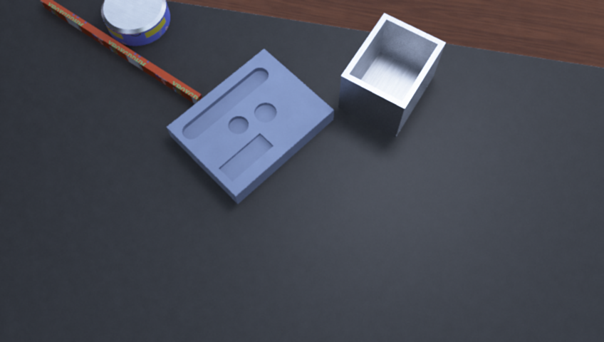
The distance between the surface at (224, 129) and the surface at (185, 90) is 0.08 m.
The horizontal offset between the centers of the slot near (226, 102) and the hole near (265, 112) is 0.05 m.
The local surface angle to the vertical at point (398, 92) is 90°.
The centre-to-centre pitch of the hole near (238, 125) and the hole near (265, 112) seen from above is 0.04 m.
